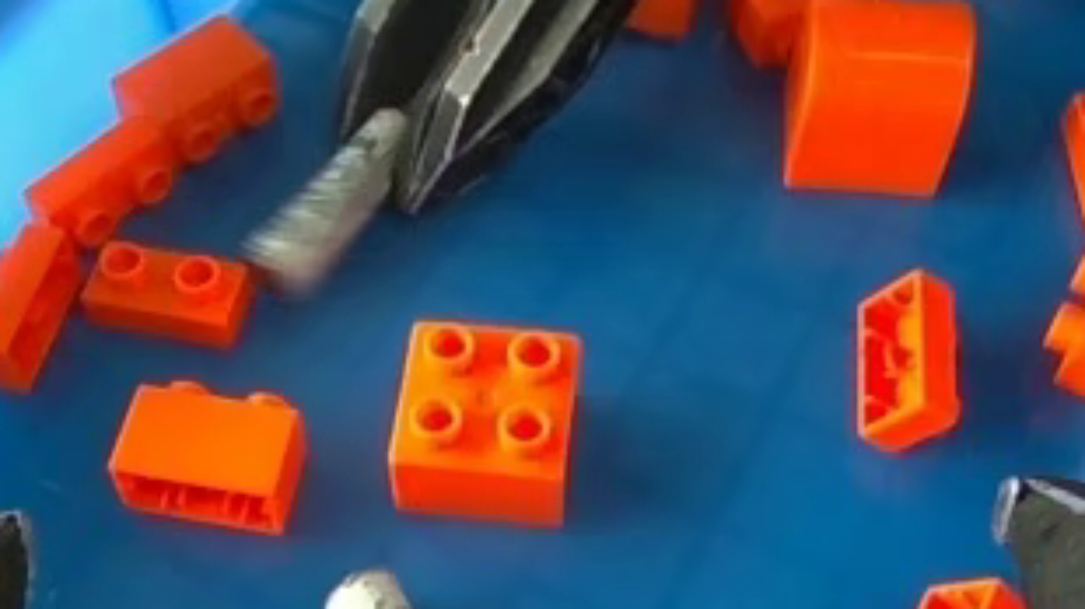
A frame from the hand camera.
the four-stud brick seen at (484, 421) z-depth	23.5 cm
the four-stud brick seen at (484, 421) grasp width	2.9 cm
